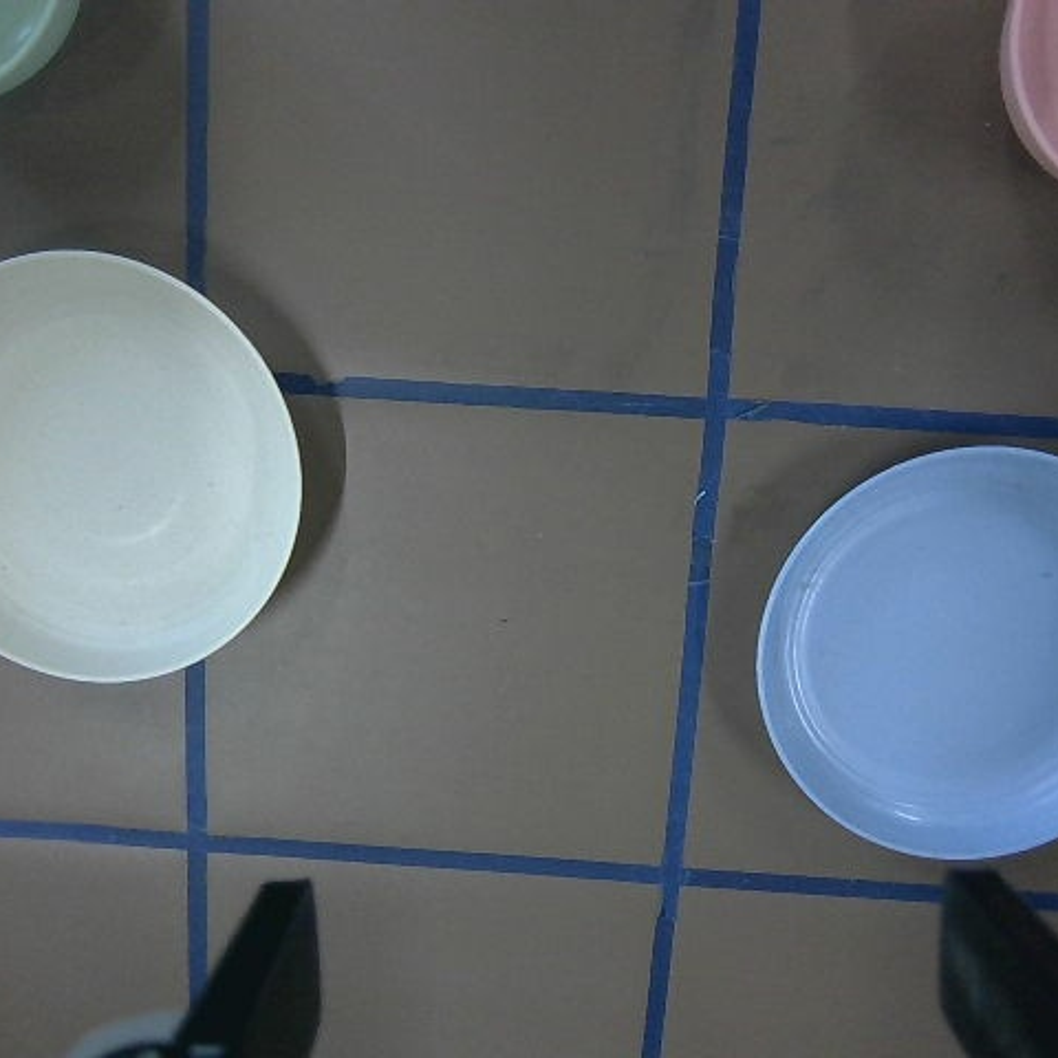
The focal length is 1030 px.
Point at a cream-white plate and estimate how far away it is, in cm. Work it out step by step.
Pixel: (89, 463)
Opposite edges: (88, 252), (88, 682)
Apparent size = 682 - 252 = 430 px
Actual size ~ 20.1 cm
Depth = focal length * actual size / apparent size = 1030 * 20.1 / 430 = 48.1 cm
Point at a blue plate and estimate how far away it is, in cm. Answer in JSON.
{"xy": [973, 651], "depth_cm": 50.0}
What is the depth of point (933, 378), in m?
0.479
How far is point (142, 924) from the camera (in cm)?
54.6
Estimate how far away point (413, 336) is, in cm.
48.2
